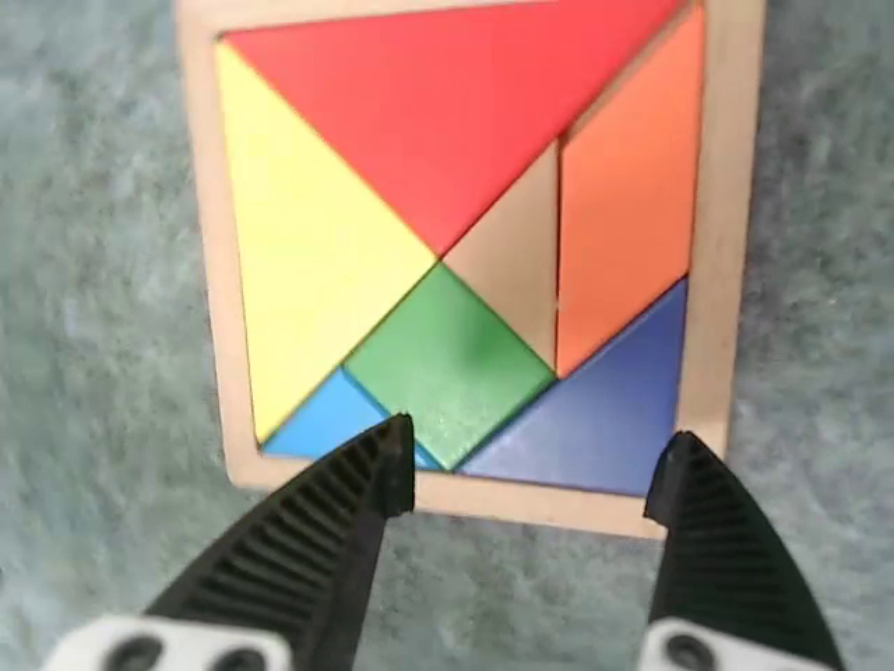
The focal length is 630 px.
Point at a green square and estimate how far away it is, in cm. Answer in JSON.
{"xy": [450, 362], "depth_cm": 15.1}
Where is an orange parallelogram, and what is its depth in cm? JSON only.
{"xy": [629, 211], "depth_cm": 13.1}
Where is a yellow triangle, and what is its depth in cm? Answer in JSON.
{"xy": [302, 278], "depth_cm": 15.9}
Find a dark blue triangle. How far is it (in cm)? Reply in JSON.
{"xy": [599, 421], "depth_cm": 14.4}
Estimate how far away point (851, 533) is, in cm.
13.9
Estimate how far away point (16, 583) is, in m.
0.235
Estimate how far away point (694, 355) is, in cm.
13.4
